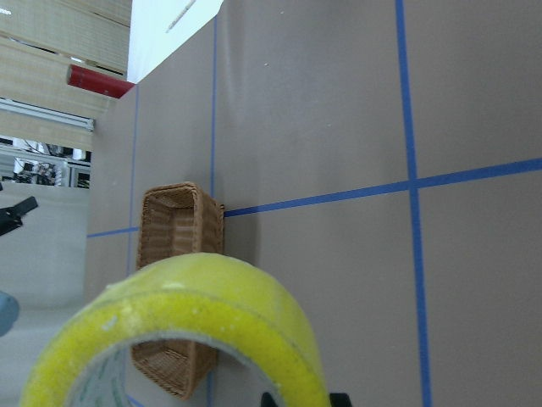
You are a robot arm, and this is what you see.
[INFO] camera-to-point at column 366, row 40 distance (m): 0.50
[INFO] estimated 3D distance, the point at column 366, row 40 to the point at column 161, row 286 (m): 0.48
[INFO] the point at column 192, row 103 depth value (m): 0.83
[INFO] deeper object, the point at column 517, row 348 vs the point at column 366, row 179: point at column 366, row 179
[INFO] the point at column 83, row 324 vs the point at column 305, row 57 nearer camera: point at column 83, row 324
[INFO] est. distance the point at column 366, row 179 to the point at column 305, row 57 (m): 0.24
[INFO] camera depth of the point at column 161, row 286 (m): 0.11
[INFO] measured distance the point at column 517, row 348 to the point at column 192, row 103 (m): 0.71
